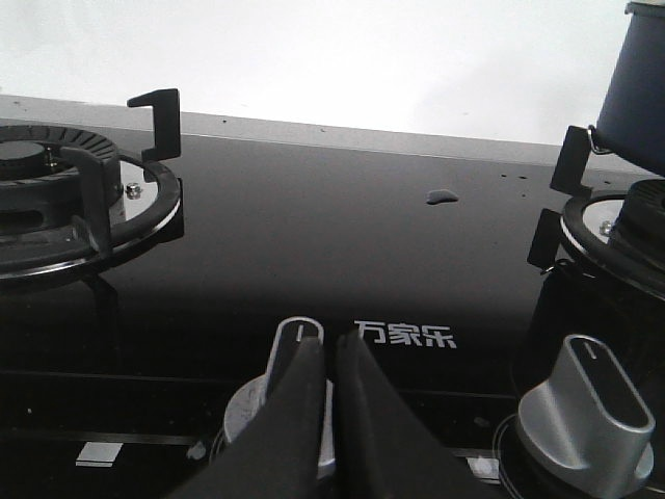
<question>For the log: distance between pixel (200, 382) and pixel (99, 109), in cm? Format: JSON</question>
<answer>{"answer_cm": 41.3}</answer>
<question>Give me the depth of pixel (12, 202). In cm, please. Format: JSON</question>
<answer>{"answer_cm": 25.9}</answer>
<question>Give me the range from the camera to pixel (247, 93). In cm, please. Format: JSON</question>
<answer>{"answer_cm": 54.1}</answer>
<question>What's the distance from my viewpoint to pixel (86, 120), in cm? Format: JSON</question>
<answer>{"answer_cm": 48.8}</answer>
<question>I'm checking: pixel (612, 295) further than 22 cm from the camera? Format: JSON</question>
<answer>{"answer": true}</answer>
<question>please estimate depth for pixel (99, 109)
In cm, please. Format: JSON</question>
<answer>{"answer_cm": 52.3}</answer>
